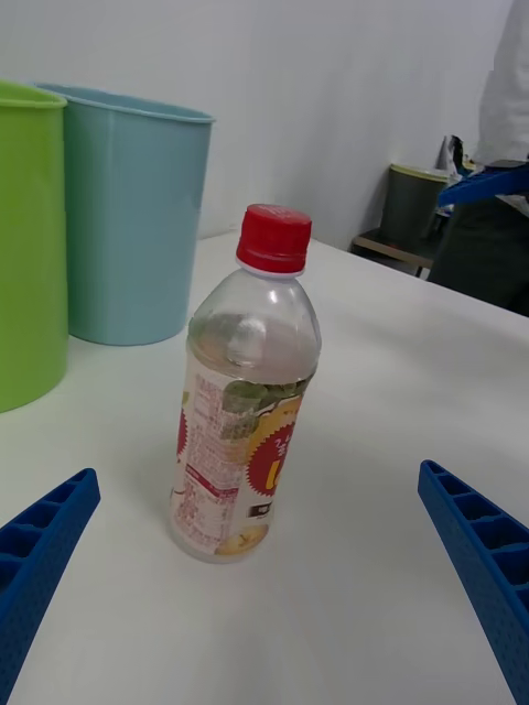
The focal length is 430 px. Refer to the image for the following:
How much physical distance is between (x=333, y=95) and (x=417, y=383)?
79.1 centimetres

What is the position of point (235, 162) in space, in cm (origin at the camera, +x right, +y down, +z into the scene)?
(-5.1, -35.2, 78.9)

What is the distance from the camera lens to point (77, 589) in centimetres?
23.9

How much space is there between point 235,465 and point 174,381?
209 millimetres

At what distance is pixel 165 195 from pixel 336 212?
0.982 metres

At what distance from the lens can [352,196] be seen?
1.324 meters

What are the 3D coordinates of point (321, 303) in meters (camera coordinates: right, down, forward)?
(0.087, -0.076, 0.646)

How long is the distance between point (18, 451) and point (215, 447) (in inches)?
7.11

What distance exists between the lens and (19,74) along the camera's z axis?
1.429ft

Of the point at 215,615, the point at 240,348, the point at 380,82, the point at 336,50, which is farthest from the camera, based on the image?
the point at 380,82

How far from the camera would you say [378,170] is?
1.421 metres

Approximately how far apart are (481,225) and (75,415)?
37.76 inches

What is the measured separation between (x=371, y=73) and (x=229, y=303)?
1170 millimetres

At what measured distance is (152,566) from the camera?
259 millimetres

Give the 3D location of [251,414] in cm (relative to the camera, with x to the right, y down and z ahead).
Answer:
(-0.5, 2.8, 20.5)

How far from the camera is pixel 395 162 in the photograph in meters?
1.529

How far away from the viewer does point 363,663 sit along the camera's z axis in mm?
229

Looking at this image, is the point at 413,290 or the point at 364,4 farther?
the point at 364,4

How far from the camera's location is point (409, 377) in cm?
50.6

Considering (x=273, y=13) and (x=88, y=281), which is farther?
(x=273, y=13)

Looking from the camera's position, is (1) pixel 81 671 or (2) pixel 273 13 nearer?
(1) pixel 81 671

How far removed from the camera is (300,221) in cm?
18.0

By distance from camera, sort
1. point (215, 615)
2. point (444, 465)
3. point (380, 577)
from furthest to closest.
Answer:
point (444, 465)
point (380, 577)
point (215, 615)
